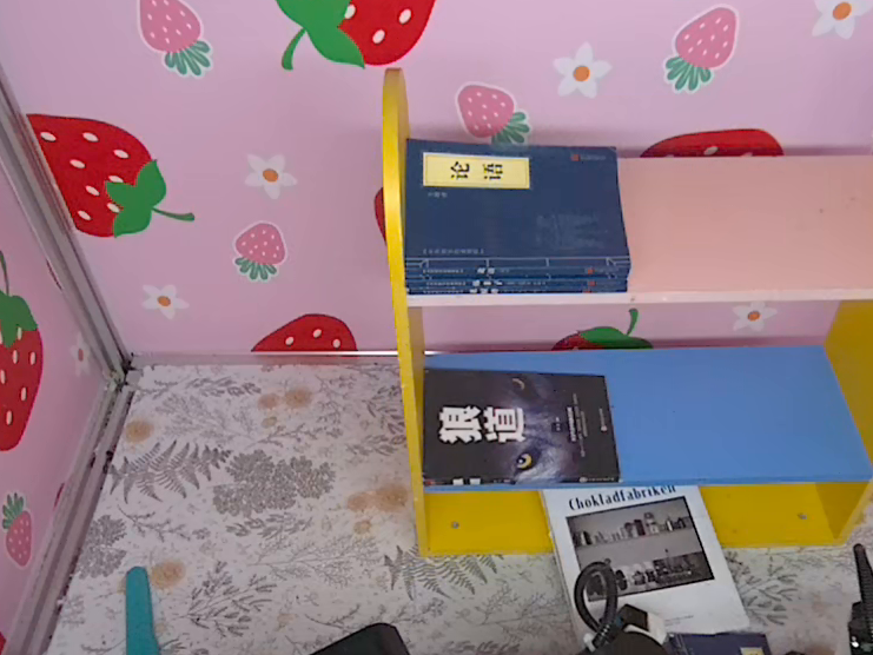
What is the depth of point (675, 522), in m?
1.007
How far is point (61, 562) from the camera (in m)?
1.070
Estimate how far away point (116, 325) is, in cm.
123.0
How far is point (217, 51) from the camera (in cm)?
94.5
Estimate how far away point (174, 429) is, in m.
1.165
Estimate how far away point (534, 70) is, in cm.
96.1
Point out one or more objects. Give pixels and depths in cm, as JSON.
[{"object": "black wolf cover book", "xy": [484, 427], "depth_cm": 95.4}]
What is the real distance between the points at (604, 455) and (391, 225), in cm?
38.8
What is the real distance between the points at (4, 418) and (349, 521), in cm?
41.9
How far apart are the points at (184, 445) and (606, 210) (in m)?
0.676
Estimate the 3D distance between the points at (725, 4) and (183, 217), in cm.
69.2
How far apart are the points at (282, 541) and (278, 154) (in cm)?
46.9
